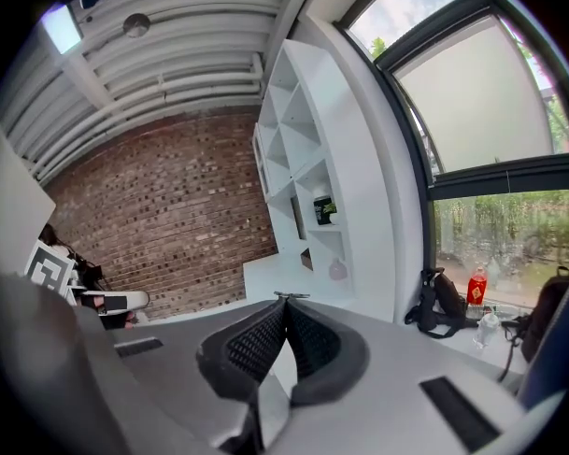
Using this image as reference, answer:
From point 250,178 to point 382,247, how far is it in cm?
129.4

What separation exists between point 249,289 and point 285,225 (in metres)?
0.752

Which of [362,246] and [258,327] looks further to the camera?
[362,246]

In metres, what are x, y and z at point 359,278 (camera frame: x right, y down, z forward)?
(0.245, 0.170, 0.415)

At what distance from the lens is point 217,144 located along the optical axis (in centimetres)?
126.0

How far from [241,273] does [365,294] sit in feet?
3.892

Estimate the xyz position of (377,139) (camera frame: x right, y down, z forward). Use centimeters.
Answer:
(39.7, -37.9, 47.9)

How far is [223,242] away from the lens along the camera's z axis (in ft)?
4.262

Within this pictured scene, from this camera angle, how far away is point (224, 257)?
130.0 cm

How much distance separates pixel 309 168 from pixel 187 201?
1.222m

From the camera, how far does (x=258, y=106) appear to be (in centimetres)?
138.9

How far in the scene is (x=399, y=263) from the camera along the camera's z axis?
512 mm

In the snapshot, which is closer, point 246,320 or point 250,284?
point 246,320

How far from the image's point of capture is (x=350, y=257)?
16.20 inches

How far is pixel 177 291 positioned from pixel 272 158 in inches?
59.31

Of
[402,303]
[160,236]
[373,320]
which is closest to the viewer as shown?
[373,320]

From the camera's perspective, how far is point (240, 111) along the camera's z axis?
4.347 feet

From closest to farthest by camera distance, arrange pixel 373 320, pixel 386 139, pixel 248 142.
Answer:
pixel 373 320 < pixel 386 139 < pixel 248 142

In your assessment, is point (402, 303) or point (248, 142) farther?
point (248, 142)

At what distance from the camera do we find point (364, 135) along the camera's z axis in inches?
17.14

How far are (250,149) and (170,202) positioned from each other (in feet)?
3.141

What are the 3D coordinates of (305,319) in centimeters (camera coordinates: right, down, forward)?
(1.3, 6.0, 8.3)

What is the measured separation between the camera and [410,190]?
52.4 cm
